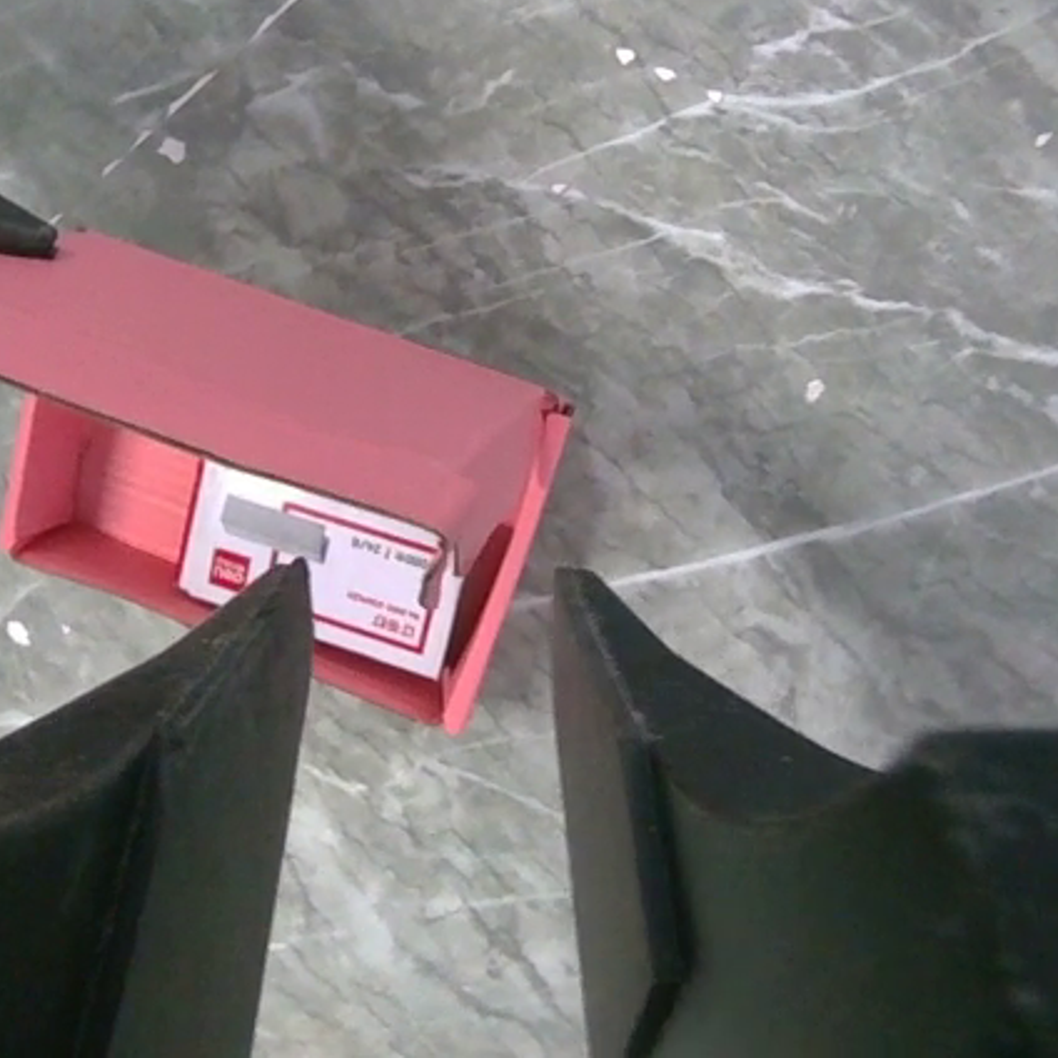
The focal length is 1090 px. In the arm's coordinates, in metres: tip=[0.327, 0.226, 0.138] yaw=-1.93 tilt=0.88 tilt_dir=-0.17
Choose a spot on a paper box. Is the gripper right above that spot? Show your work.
Paper box: at (178, 370)
Spot straight below the gripper: (569, 523)
Offset right in the image ~ -0.050 m
Offset up in the image ~ 0.033 m
Image right, in the arm's axes = (cos(yaw), sin(yaw)) = (cos(-1.93), sin(-1.93)) = (-0.352, -0.936)
Image up, in the arm's axes = (-sin(yaw), cos(yaw)) = (0.936, -0.352)
Move = offset right * image right + offset up * image up = -0.050 * (-0.352, -0.936) + 0.033 * (0.936, -0.352) = (0.048, 0.035) m
Goal = tip + move = (0.327, 0.226) + (0.048, 0.035) = (0.375, 0.261) m
Length of the move = sqrt(0.048**2 + 0.035**2) = 0.059 m
Lined up (within 0.02 m)? 0.059 >= 0.02, so no
